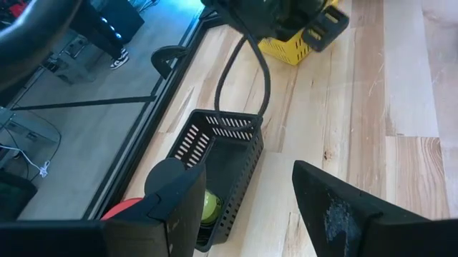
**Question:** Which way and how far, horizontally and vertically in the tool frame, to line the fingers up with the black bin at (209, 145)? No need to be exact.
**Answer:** 4 centimeters left, 8 centimeters down

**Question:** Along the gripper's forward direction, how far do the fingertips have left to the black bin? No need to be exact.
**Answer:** 22 centimeters

